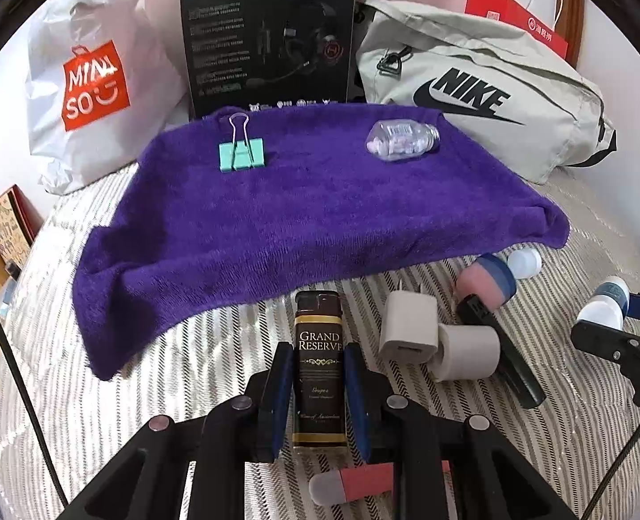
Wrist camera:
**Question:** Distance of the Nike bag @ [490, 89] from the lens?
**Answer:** ~23.4 cm.

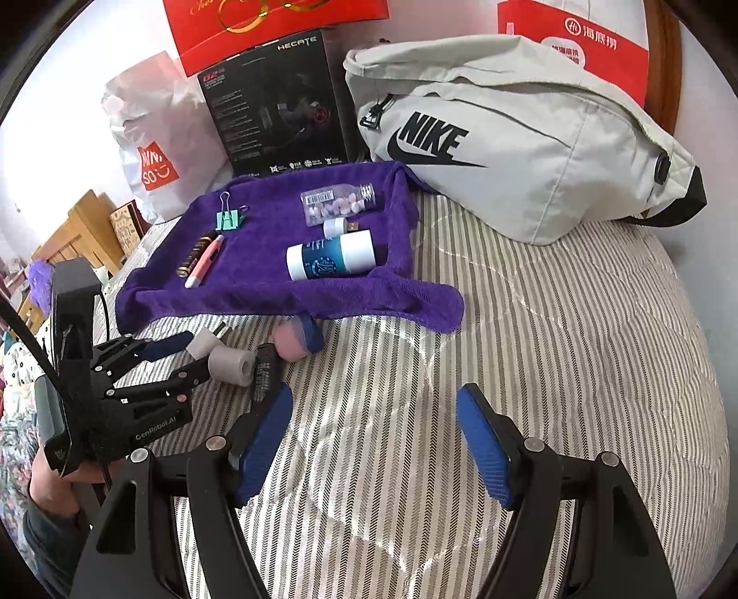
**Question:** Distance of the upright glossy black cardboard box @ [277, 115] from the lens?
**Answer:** ~32.6 cm.

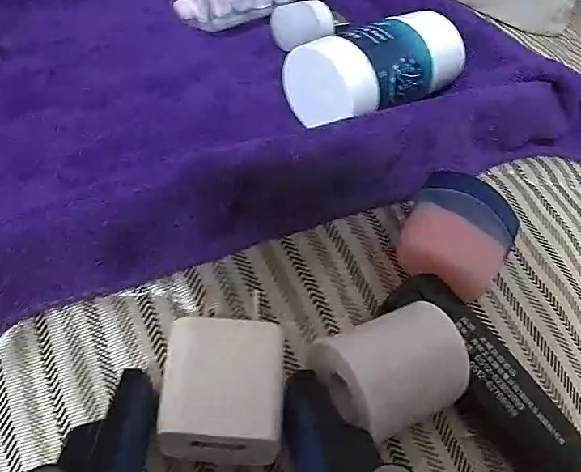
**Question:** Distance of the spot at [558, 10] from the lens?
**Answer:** ~28.0 cm.

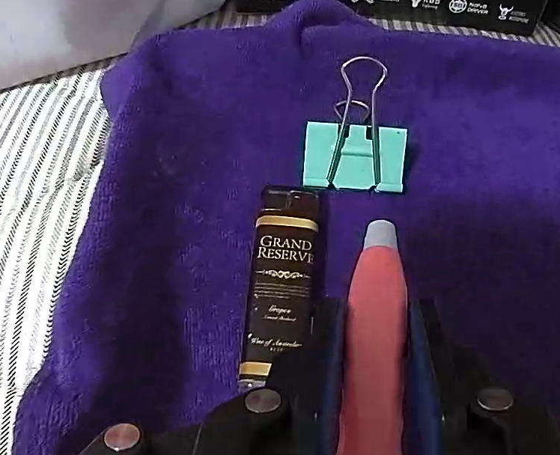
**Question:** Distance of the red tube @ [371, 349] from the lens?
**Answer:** ~10.7 cm.

